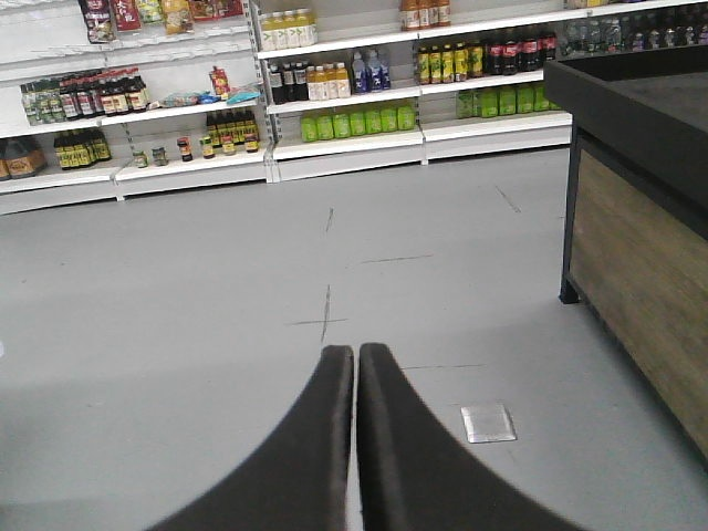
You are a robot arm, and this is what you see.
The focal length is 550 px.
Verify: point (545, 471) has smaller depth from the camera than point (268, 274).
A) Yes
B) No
A)
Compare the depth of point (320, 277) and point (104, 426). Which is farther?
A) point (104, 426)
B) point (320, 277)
B)
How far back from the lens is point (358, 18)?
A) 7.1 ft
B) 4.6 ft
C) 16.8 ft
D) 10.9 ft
D)
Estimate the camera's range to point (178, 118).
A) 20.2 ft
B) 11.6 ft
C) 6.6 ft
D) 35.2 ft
B)
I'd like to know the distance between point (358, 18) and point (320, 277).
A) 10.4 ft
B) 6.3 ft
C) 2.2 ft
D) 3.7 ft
B)
